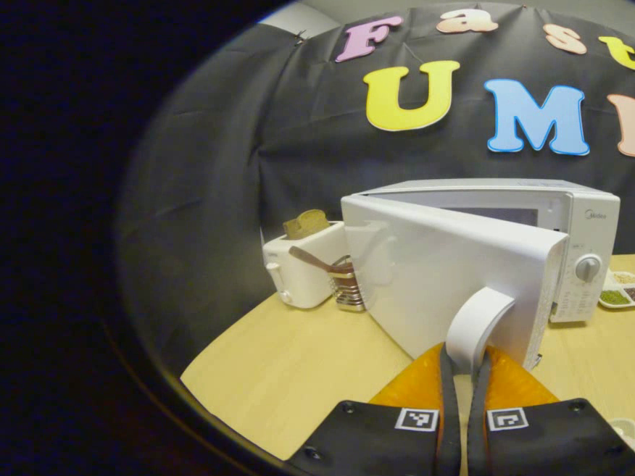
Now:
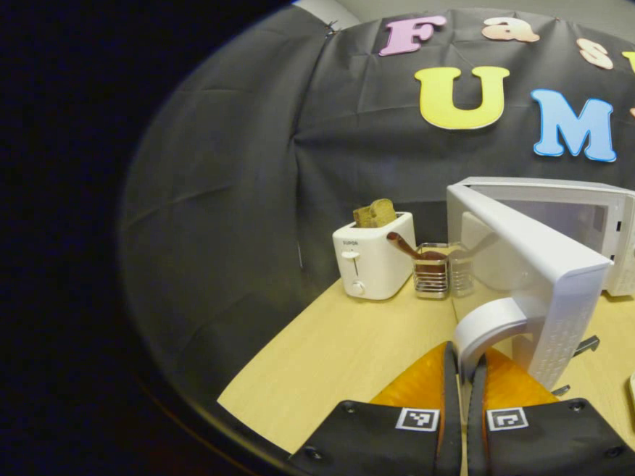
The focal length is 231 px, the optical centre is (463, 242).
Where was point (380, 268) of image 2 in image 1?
[303, 278]
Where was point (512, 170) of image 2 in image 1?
[464, 171]
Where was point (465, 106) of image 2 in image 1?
[411, 105]
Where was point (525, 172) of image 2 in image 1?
[479, 172]
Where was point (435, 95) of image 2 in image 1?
[381, 97]
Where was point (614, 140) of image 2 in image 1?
[586, 131]
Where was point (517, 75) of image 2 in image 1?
[471, 67]
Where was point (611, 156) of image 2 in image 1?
[583, 149]
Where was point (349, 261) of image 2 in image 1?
[274, 271]
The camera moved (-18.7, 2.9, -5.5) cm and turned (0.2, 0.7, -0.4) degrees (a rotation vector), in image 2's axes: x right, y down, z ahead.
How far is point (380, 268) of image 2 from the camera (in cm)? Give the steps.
Same point in image 1: (303, 278)
Lens distortion: too large to triangulate
Depth by eye: about 45.7 cm
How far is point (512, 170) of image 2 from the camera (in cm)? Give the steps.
Same point in image 1: (464, 171)
Lens distortion: too large to triangulate
Depth by eye: about 79.6 cm
